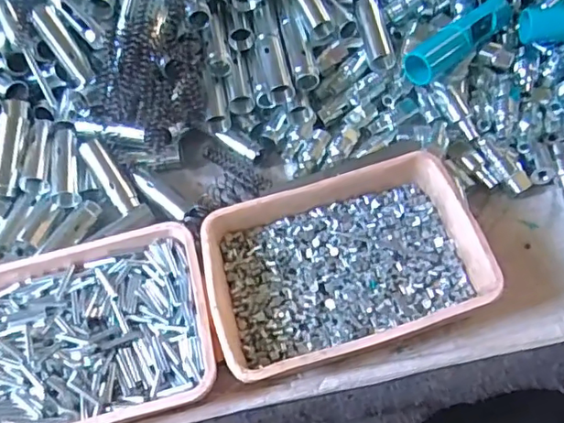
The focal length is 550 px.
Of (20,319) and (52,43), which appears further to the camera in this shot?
(52,43)

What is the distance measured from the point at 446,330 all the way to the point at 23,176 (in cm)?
37.7

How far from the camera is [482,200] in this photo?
18.10 inches

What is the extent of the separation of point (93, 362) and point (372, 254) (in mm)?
225

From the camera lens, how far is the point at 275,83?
0.47 metres

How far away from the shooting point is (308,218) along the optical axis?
1.498 ft

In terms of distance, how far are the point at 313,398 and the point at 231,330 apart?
0.08 m

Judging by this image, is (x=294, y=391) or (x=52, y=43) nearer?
(x=294, y=391)

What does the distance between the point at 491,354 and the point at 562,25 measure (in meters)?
0.32

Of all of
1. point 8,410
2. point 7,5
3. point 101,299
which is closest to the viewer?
point 8,410

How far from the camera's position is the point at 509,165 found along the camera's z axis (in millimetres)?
461

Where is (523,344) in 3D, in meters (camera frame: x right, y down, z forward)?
(0.177, 0.097, 0.398)

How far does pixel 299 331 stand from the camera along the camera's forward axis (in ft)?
1.35

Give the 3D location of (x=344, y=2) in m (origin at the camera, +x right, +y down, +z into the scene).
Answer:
(0.062, -0.206, 0.532)

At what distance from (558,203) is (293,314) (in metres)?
0.24

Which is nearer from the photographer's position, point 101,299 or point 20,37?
point 101,299

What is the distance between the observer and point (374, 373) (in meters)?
0.39

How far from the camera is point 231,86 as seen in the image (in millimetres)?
507

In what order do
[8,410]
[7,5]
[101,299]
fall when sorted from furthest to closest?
1. [7,5]
2. [101,299]
3. [8,410]

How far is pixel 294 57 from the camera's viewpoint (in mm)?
492

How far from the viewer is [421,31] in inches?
19.67

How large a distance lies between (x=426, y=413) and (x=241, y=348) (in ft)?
0.50

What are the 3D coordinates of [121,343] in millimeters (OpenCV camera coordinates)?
(-120, 99, 416)
